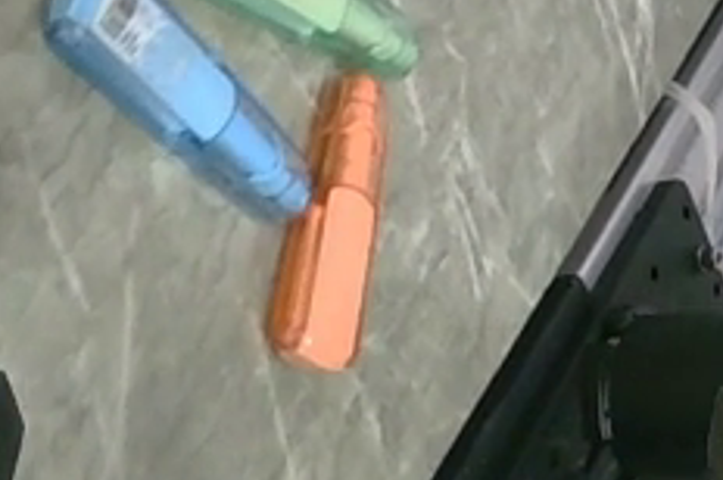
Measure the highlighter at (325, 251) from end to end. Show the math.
Physical size ≈ 8.4 cm
Opposite edges: (308, 367), (353, 77)
Size in pixels = √((353 - 308)² + (367 - 77)²) = 293 px
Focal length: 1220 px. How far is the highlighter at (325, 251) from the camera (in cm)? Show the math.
Distance from the camera = focal length × physical size / size in pixels = 1220 × 8.4 / 293 = 35.0 cm
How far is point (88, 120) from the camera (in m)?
0.28
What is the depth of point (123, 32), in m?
0.28
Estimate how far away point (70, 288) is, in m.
0.28
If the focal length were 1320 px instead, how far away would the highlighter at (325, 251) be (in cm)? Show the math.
Distance from the camera = focal length × physical size / size in pixels = 1320 × 8.4 / 293 = 37.8 cm
